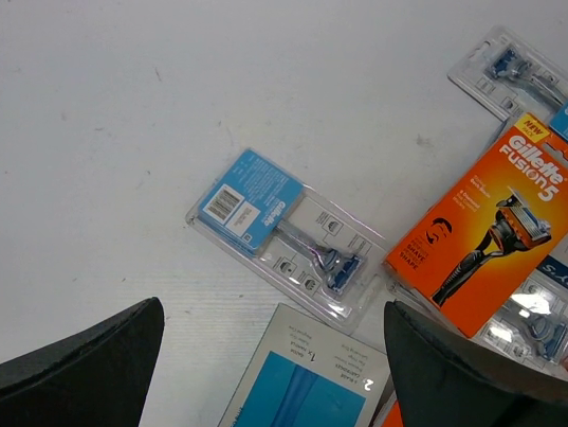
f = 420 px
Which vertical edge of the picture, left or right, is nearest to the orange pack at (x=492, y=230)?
right

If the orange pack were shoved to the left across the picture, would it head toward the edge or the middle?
the middle

